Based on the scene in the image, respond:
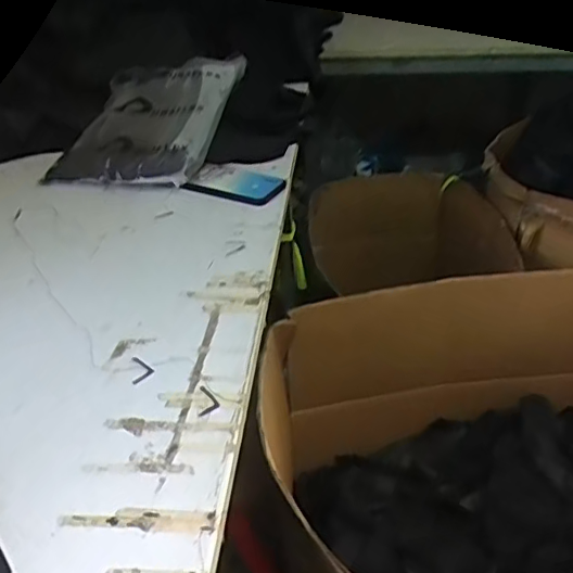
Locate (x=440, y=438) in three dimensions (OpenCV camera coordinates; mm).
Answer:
(282, 280, 1122)

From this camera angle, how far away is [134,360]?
630 mm

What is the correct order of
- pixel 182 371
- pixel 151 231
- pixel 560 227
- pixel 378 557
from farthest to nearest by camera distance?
1. pixel 560 227
2. pixel 378 557
3. pixel 151 231
4. pixel 182 371

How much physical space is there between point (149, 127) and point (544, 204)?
2.667 ft

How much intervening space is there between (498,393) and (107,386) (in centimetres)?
80.6

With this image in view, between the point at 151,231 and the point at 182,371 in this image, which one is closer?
the point at 182,371

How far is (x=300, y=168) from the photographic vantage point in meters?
1.513

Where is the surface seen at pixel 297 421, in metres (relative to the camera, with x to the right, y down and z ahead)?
(0.022, 0.257, 1.163)

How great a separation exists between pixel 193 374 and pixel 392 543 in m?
0.519

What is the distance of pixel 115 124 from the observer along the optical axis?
99.8 centimetres

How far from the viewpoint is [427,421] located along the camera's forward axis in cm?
116.2

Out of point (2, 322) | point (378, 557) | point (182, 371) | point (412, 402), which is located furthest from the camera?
point (412, 402)

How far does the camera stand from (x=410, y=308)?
1081 mm

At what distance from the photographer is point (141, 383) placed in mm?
604

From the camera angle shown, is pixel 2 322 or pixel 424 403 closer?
pixel 2 322

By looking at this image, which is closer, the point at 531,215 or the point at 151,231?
the point at 151,231

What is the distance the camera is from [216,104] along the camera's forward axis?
0.970 m

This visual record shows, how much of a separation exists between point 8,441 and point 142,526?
0.526 ft

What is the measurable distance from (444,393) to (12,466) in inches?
31.80

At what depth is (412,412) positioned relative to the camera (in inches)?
45.27

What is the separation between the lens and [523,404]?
1107mm

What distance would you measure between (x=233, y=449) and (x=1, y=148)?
812 mm

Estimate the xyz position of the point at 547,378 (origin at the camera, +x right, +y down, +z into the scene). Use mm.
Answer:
(503, 177, 1177)
